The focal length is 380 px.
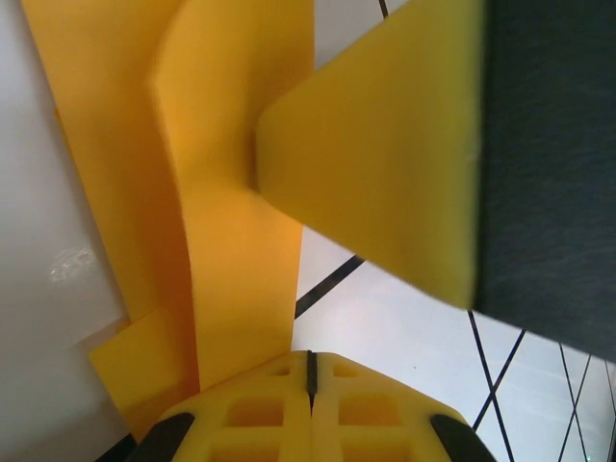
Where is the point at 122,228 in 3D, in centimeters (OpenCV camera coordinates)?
(-3.4, -0.1, 7.0)

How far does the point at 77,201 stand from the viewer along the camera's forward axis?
6.7 cm

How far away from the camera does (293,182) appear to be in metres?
0.057

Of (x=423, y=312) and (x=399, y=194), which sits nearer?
(x=399, y=194)

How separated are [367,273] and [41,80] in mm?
94

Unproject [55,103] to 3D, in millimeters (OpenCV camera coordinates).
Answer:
(-44, -23, 66)

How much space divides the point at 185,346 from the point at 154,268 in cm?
1.7

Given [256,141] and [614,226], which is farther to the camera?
[256,141]

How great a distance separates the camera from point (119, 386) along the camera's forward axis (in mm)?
69

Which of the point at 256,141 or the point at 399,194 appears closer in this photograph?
the point at 399,194

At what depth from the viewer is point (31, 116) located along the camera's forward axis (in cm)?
6.4

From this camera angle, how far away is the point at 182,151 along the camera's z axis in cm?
6.3

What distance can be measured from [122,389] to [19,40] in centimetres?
6.3

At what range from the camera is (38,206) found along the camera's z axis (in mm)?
64

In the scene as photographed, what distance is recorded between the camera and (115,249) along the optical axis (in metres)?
0.070

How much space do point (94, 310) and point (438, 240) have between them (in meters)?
0.061

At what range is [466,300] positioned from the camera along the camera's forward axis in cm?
4.0

